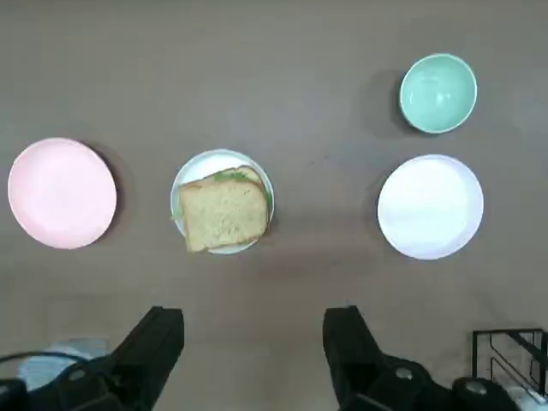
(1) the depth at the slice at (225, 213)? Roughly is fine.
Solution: 57 cm
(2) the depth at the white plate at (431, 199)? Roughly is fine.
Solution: 59 cm
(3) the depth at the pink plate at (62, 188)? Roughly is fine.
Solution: 61 cm
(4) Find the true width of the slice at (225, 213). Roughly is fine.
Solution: 14 cm
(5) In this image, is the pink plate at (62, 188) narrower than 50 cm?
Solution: Yes
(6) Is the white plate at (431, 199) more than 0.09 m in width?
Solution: Yes
